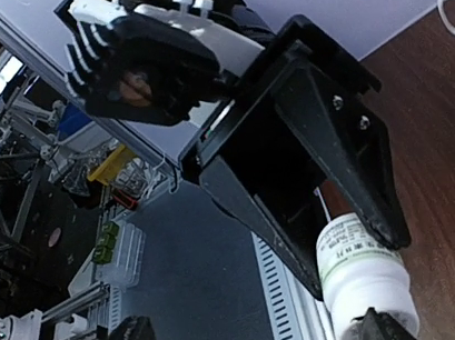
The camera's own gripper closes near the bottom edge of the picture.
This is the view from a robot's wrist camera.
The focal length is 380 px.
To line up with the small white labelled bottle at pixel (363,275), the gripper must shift right.
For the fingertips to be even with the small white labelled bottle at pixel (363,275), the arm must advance 0.7 inches.
